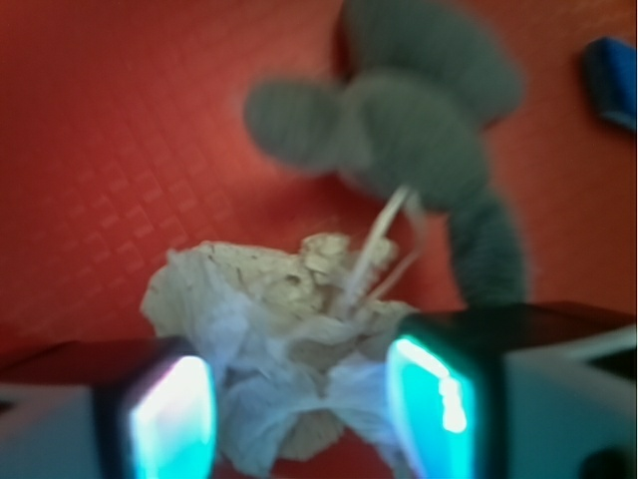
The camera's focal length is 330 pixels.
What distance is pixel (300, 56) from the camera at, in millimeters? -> about 99 mm
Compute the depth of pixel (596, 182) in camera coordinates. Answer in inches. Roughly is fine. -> about 4 in
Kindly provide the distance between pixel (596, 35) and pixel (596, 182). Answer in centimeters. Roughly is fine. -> about 5 cm
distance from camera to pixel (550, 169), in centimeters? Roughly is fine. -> about 10 cm
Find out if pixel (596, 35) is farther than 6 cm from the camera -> yes
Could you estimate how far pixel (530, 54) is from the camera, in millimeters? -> about 102 mm
